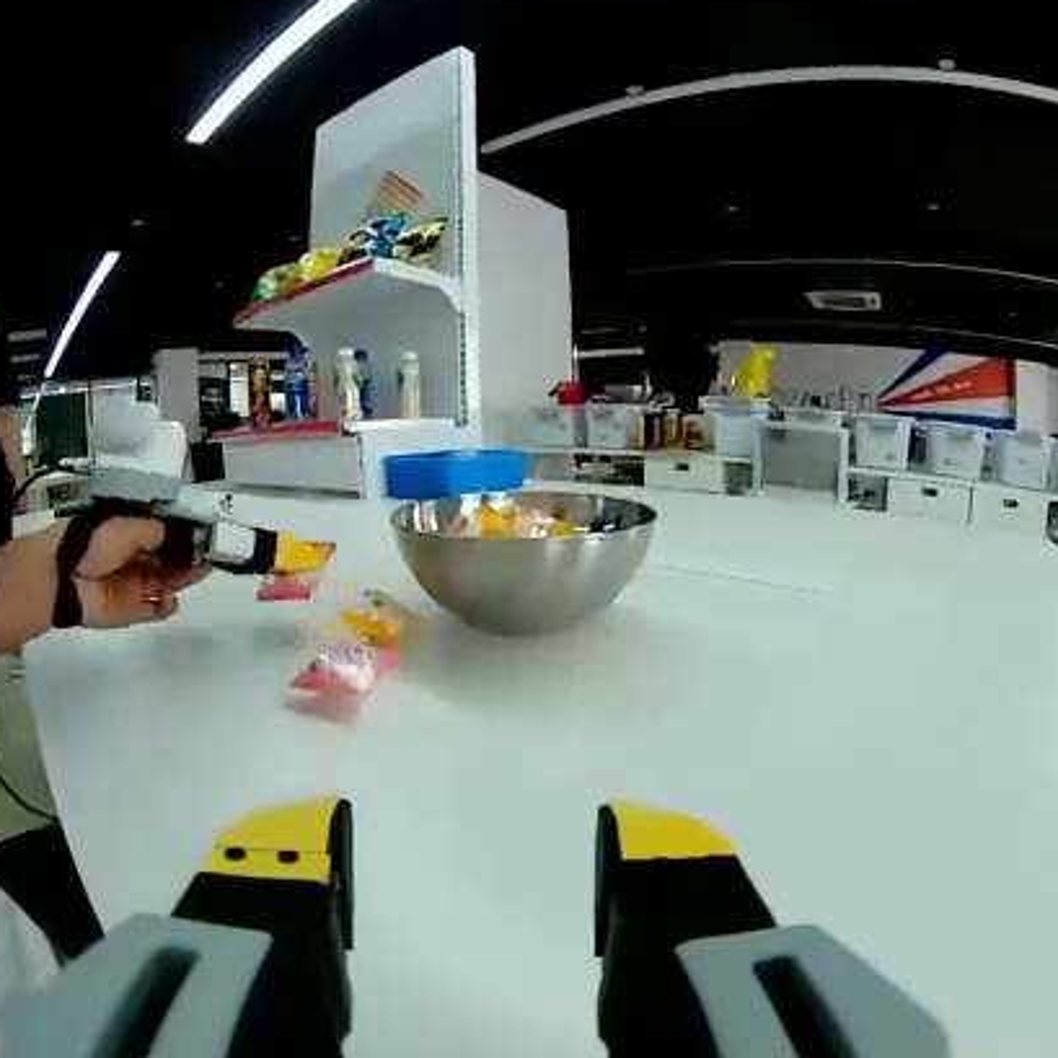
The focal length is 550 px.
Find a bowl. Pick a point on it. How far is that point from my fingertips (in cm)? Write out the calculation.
Where the fingertips would meet: pixel (530, 765), depth ≈ 12.8 cm
Bowl: pixel (526, 560), depth ≈ 32.3 cm
Ahead = object depth - fingertip depth = 32.3 - 12.8 = 19.5 cm
Right of the fingertips ≈ 1.3 cm
Down from the fingertips ≈ -4.5 cm
Distance = √(ahead² + right² + down²) = √(19.5² + 1.3² + (-4.5)²) = 20.1 cm
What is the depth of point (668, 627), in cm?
41.0
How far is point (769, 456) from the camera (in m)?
2.165
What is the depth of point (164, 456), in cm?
32.5
